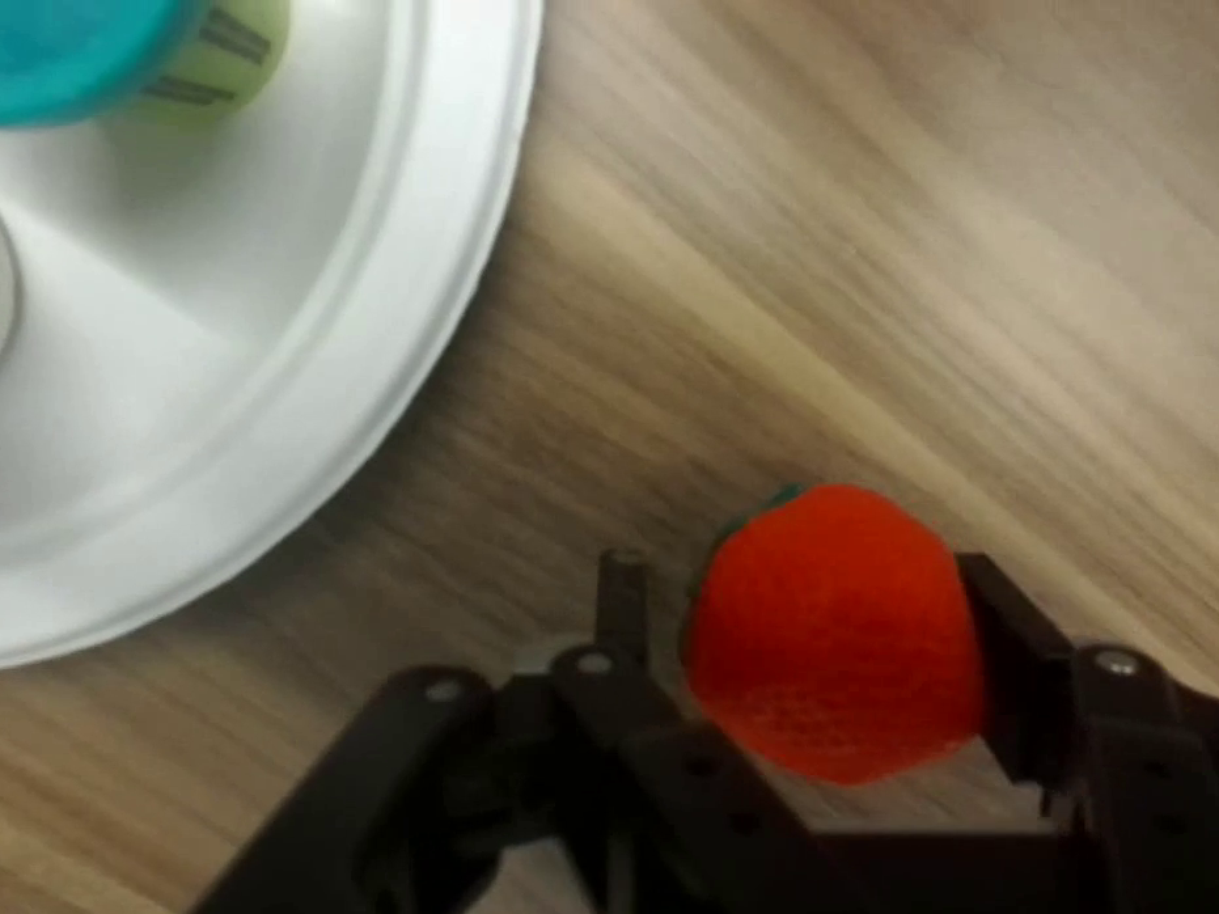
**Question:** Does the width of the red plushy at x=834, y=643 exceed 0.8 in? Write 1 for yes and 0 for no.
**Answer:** 1

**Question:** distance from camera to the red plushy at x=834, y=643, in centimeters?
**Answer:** 13.9 cm.

